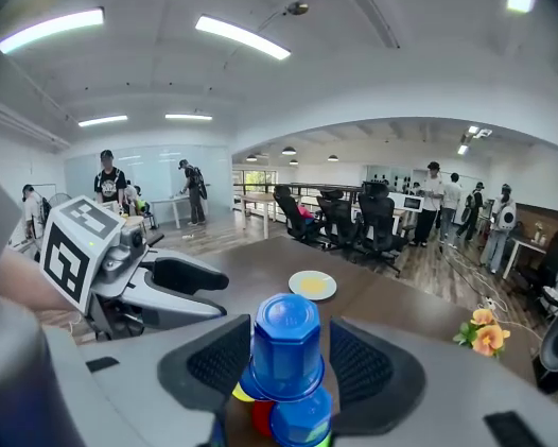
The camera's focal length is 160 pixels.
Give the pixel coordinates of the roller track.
Not in this picture.
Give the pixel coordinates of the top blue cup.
(288,344)
